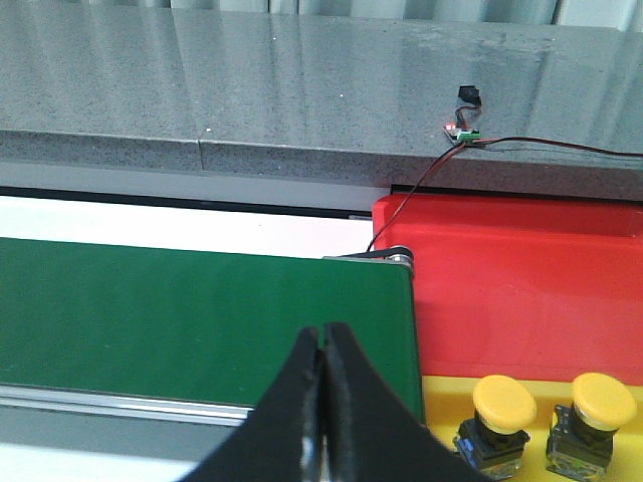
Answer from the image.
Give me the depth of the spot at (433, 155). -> 53.7 centimeters
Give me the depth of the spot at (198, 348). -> 34.8 centimeters
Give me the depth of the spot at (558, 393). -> 37.0 centimeters
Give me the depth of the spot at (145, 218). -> 59.5 centimeters
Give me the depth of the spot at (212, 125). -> 58.4 centimeters
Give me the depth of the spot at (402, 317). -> 37.5 centimeters
